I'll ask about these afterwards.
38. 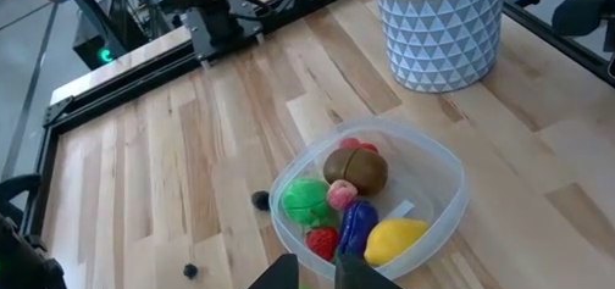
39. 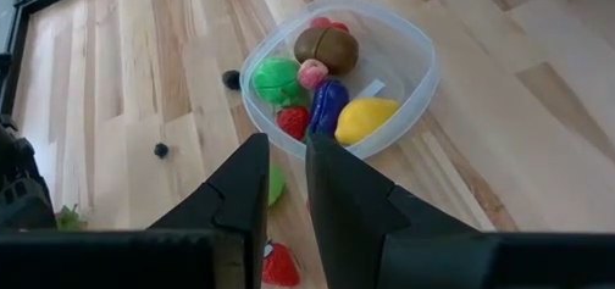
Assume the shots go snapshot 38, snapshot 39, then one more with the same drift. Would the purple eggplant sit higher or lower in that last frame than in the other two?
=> higher
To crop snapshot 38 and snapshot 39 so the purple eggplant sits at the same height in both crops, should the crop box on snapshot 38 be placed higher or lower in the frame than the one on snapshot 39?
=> lower
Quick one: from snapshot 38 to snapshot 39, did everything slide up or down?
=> up
